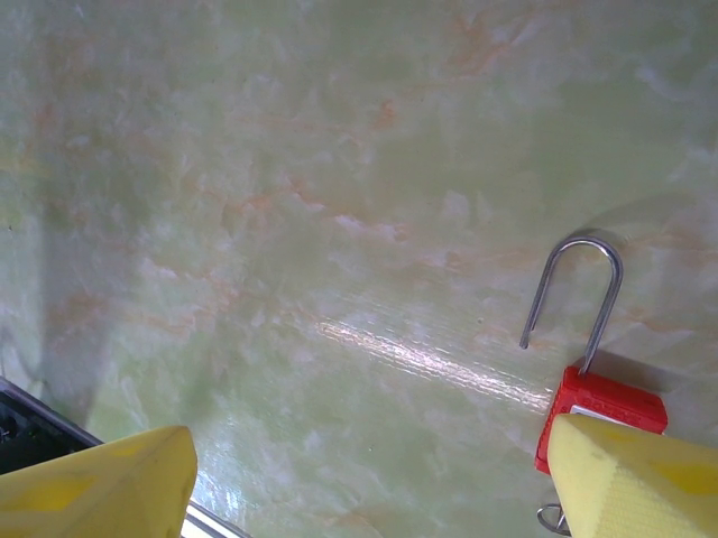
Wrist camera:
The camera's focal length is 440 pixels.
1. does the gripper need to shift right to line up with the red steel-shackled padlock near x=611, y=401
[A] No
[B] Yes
B
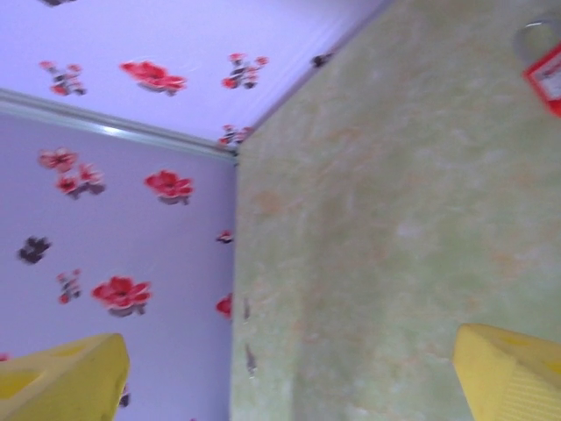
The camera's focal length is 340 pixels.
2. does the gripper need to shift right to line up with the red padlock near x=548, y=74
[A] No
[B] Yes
B
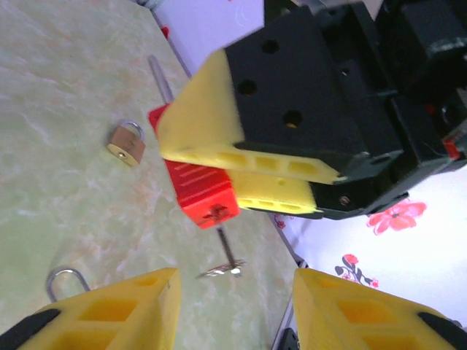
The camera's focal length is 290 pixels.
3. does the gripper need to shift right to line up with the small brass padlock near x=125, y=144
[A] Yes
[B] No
B
